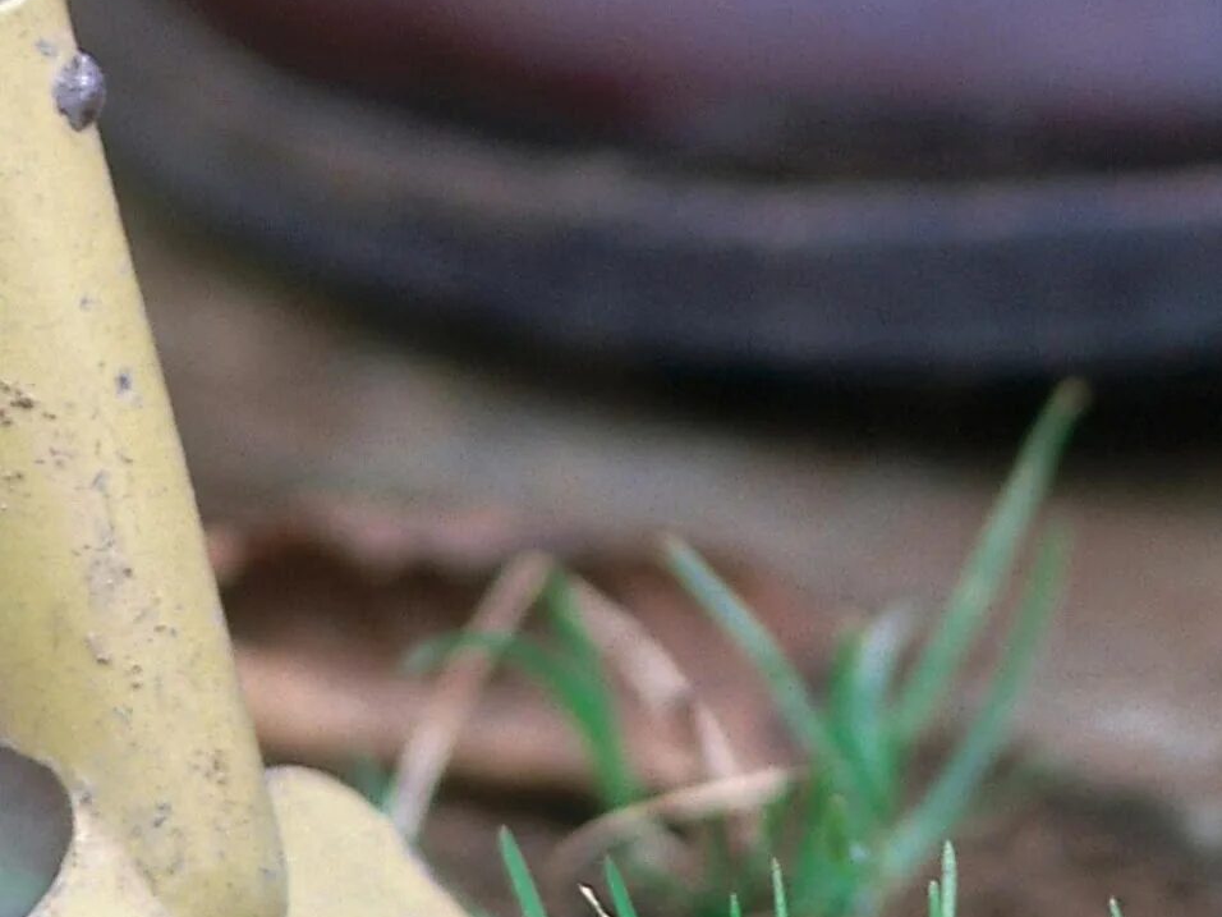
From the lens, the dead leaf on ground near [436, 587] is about 49.2 centimetres away.
